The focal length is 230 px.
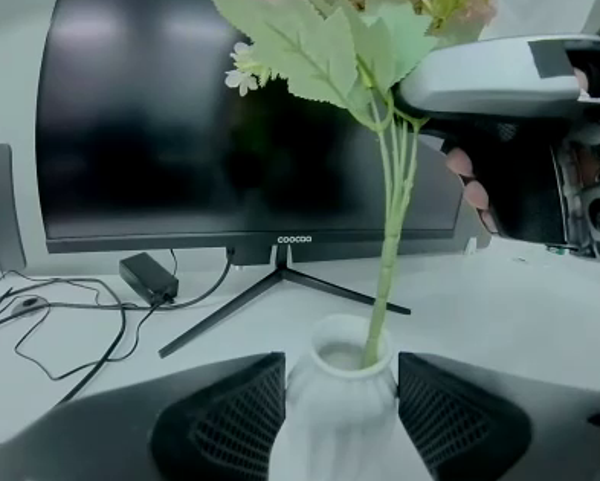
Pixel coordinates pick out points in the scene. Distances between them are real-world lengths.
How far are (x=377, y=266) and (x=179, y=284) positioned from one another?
0.375 meters

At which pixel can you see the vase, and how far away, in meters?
[344,393], 0.076 meters

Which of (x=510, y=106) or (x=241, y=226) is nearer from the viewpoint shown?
(x=510, y=106)

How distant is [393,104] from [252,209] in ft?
0.664

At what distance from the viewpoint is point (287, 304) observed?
327 mm

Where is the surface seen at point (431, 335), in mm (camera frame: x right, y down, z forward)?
(175, 131, 266)

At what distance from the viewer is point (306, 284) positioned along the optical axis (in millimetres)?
361

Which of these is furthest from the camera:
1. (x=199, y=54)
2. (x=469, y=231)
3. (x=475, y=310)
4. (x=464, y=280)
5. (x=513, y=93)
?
(x=469, y=231)

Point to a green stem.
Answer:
(388,225)

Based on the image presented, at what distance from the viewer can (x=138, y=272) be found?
30.7 centimetres

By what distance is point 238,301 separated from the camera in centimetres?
30.4

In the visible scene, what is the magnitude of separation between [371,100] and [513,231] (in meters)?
0.106

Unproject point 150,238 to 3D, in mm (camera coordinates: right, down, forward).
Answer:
(-168, -2, 244)

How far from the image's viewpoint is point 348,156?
269 millimetres

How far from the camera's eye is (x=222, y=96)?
0.212 metres

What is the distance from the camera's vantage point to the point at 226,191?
249 millimetres

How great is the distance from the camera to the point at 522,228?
0.092m

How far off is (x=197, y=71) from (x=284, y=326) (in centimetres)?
30.0

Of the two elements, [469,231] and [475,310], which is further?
[469,231]
